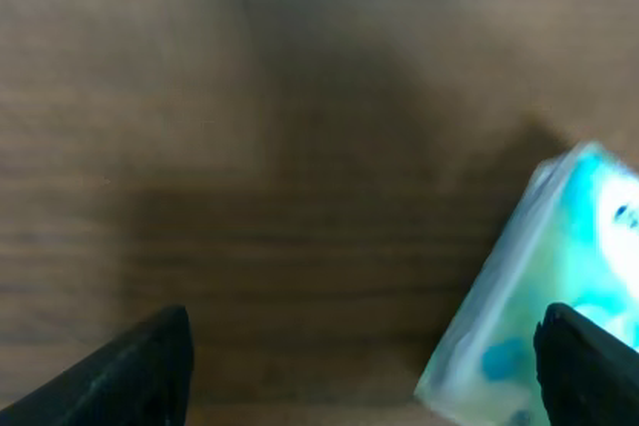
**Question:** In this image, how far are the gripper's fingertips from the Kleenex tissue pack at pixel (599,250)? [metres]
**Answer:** approx 0.060 metres

